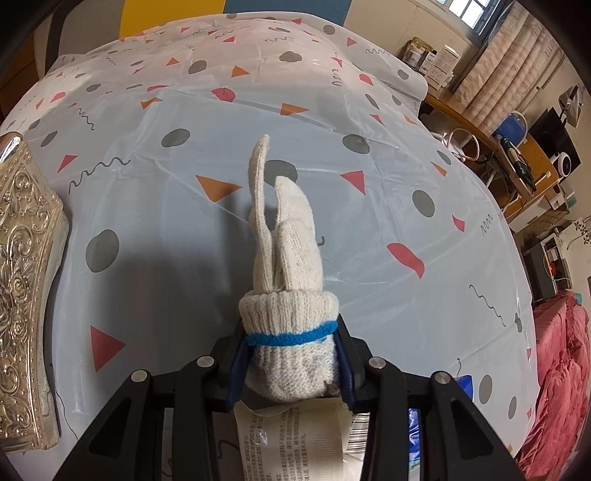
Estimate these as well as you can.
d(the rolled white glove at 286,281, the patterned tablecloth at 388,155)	215 mm
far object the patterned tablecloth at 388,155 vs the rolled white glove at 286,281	The patterned tablecloth
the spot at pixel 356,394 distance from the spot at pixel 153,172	194 mm
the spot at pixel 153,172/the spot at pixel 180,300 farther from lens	The spot at pixel 153,172
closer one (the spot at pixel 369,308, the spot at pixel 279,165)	The spot at pixel 369,308
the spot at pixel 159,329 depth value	109 mm
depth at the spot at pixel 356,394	65 mm
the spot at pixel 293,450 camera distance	77 mm
